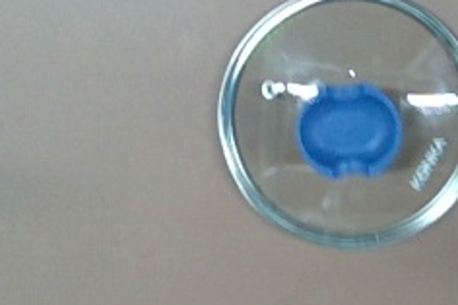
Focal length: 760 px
### I'm wondering whether the blue knob at [348, 131] is less wide than 3 centimeters.
(A) No
(B) Yes
(A) No

### Can you tell how far the blue knob at [348, 131] is from the camera?
(A) 20 centimeters
(B) 45 centimeters
(B) 45 centimeters

